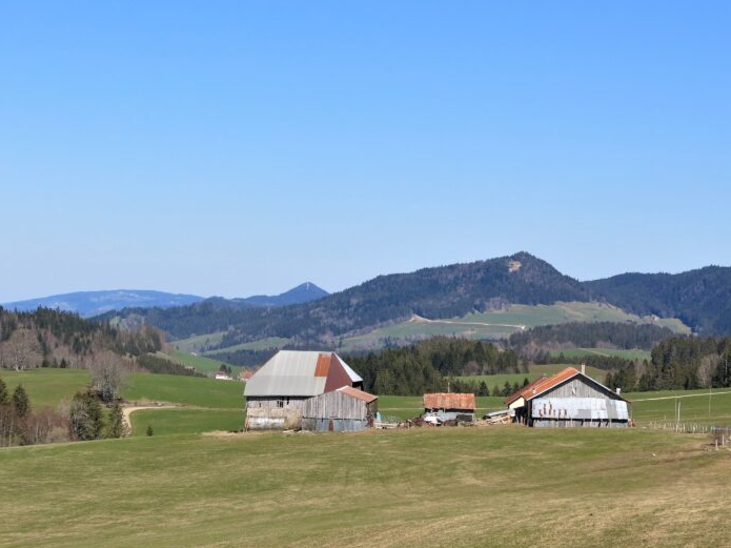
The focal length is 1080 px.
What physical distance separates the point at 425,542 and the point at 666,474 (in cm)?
2176

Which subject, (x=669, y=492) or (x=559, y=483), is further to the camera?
(x=559, y=483)

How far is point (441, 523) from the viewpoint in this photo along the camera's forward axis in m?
48.5

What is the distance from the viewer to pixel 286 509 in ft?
216

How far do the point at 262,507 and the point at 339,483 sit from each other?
8.87 m

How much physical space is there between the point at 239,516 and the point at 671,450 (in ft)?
101

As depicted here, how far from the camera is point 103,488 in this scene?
7994cm

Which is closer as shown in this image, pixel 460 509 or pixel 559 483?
pixel 460 509

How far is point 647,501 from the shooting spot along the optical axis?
46.9m

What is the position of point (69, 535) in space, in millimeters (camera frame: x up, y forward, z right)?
(-15348, 63611, -17337)

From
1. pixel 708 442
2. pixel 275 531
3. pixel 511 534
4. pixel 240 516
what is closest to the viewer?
pixel 511 534

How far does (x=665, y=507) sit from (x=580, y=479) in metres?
20.7

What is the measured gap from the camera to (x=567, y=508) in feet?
156

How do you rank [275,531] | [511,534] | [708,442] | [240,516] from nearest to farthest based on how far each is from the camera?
[511,534], [275,531], [240,516], [708,442]

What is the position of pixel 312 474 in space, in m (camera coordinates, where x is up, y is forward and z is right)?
(-14.64, 79.04, -3.84)

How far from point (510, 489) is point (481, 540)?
2184 cm

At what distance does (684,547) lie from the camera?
38495 mm

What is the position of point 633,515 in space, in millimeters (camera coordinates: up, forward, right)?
(-9685, 43559, 10748)

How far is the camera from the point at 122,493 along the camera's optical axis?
77.4 metres

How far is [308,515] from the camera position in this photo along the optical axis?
60298mm

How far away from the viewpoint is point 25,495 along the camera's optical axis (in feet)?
259

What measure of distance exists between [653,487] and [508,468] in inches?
885

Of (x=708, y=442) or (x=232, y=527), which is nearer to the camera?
(x=232, y=527)
